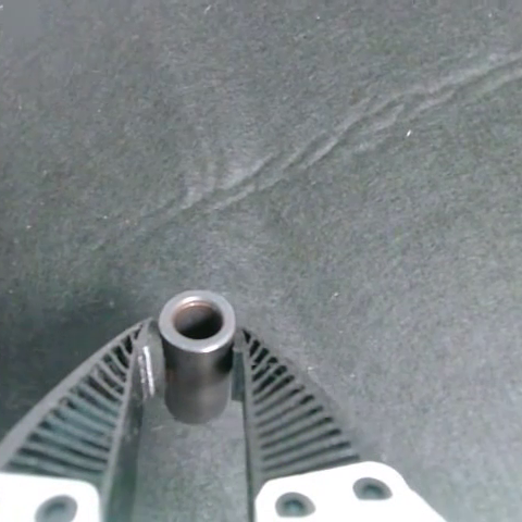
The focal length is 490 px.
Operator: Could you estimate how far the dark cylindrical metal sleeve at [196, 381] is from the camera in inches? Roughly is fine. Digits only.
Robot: 5
